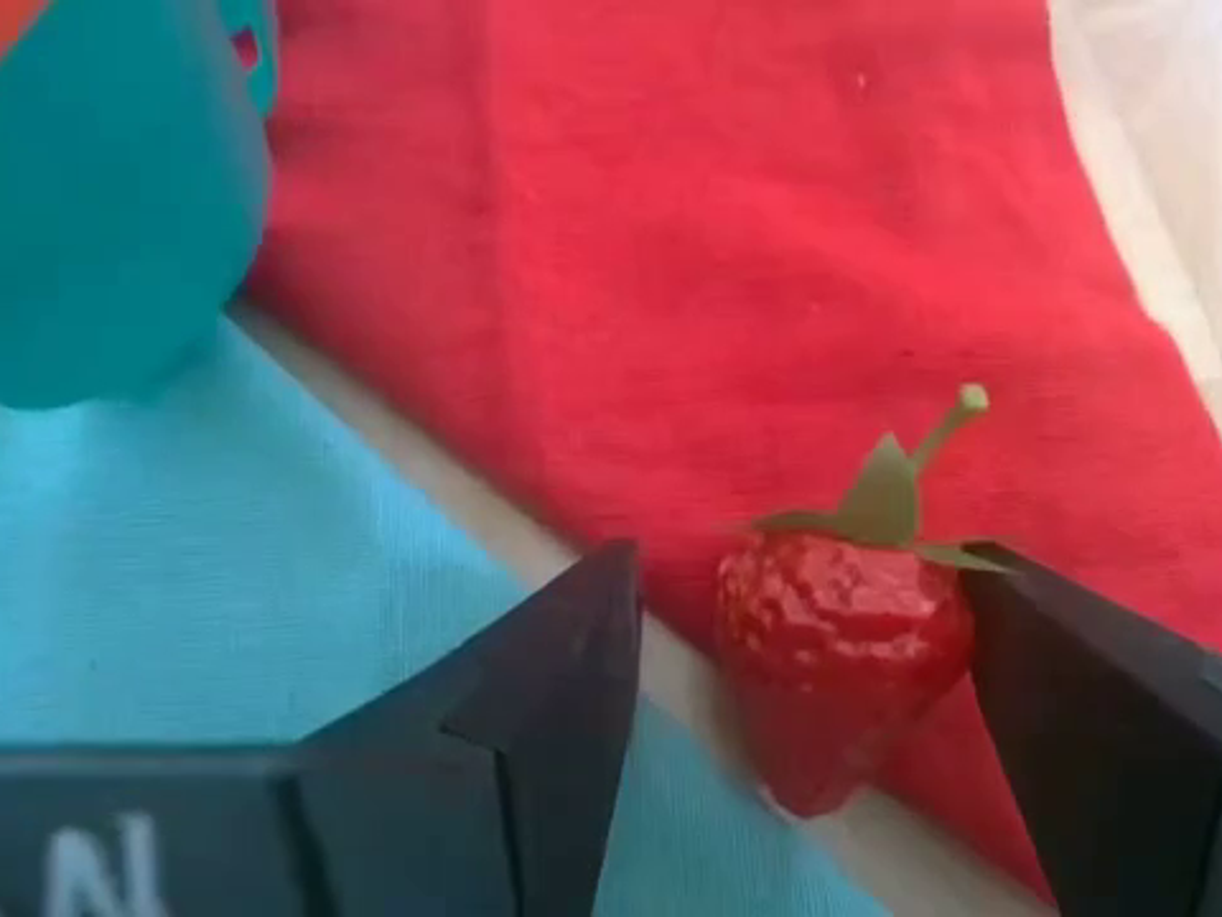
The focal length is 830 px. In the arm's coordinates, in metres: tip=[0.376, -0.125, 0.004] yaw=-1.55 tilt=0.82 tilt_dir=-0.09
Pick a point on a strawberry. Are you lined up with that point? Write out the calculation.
Strawberry: pixel (843, 625)
Spot straight below the gripper: (787, 594)
Error right in the image ≈ 0.003 m
Error up in the image ≈ -0.008 m
Image right, in the arm's axes = (cos(yaw), sin(yaw)) = (cos(-1.55), sin(-1.55)) = (0.021, -1.000)
Image up, in the arm's axes = (-sin(yaw), cos(yaw)) = (1.000, 0.021)
Move = error right × image right + error up × image up = 0.003 × (0.021, -1.000) + (-0.008) × (1.000, 0.021) = (-0.008, -0.003) m
Goal = tip + move = (0.376, -0.125) + (-0.008, -0.003) = (0.368, -0.128) m
Length of the move = √((-0.008)² + (-0.003)²) = 0.009 m
Lined up (within 0.02 m)? 0.009 < 0.02, so yes
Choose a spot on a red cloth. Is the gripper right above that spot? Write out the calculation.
Red cloth: pixel (737, 233)
Spot straight below the gripper: (787, 594)
Error right in the image ≈ -0.006 m
Error up in the image ≈ 0.064 m
Image right, in the arm's axes = (cos(yaw), sin(yaw)) = (cos(-1.55), sin(-1.55)) = (0.021, -1.000)
Image up, in the arm's axes = (-sin(yaw), cos(yaw)) = (1.000, 0.021)
Move = error right × image right + error up × image up = -0.006 × (0.021, -1.000) + 0.064 × (1.000, 0.021) = (0.064, 0.007) m
Goal = tip + move = (0.376, -0.125) + (0.064, 0.007) = (0.440, -0.118) m
Length of the move = √(0.064² + 0.007²) = 0.064 m
Lined up (within 0.02 m)? 0.064 ≥ 0.02, so no
